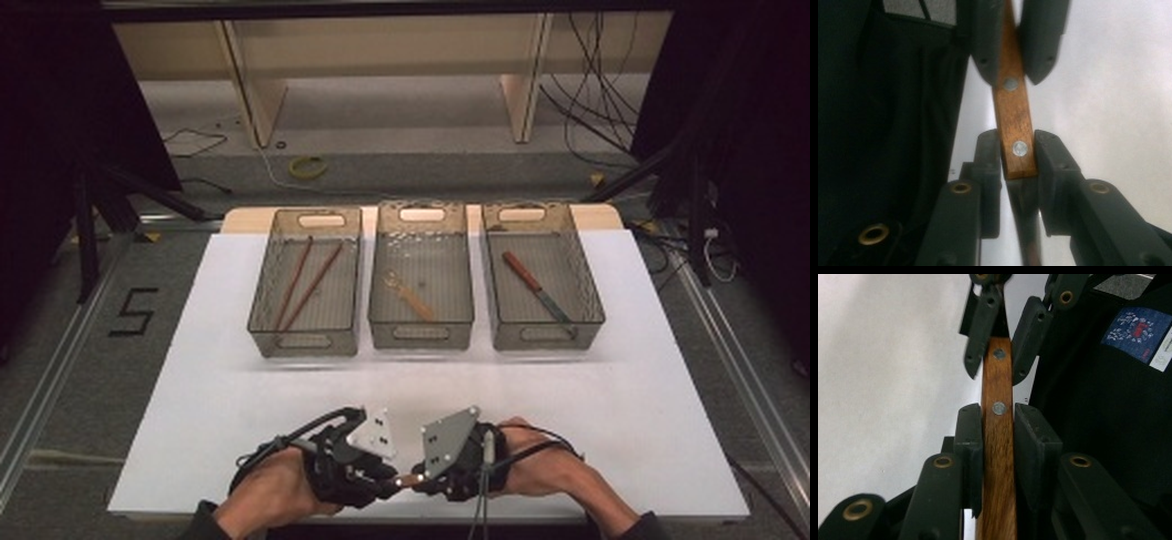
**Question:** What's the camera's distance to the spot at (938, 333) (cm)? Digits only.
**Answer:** 17.1

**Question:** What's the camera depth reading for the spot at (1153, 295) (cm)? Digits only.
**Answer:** 23.9

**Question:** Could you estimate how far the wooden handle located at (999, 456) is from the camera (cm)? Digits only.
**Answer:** 8.6

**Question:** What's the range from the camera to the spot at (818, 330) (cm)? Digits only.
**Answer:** 15.6

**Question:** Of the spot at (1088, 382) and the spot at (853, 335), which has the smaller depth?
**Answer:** spot at (853, 335)

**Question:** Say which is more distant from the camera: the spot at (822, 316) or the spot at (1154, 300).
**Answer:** spot at (1154, 300)

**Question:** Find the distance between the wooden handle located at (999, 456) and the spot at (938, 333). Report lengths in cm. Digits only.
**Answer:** 11.8

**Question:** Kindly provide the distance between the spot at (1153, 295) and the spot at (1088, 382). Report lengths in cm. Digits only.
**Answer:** 11.5

